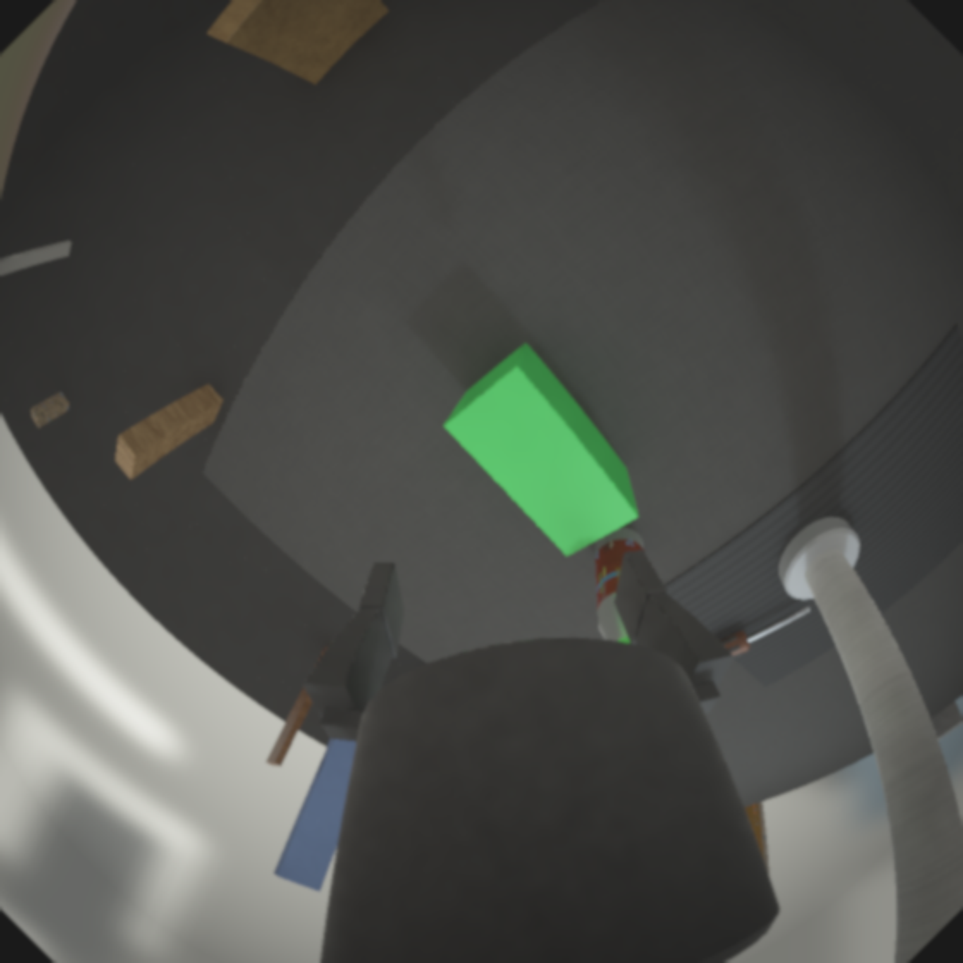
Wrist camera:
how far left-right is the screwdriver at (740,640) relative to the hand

right: 26.8 centimeters

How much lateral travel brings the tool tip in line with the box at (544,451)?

right: 2.7 centimeters

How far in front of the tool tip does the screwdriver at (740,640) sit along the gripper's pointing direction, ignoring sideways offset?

12.1 centimeters

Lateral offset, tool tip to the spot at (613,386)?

right: 8.3 centimeters

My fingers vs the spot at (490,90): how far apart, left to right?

left: 0.2 centimeters

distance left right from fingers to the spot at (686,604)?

right: 19.6 centimeters

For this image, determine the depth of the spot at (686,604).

34.8 centimeters

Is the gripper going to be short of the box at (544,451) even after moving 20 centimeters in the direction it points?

no

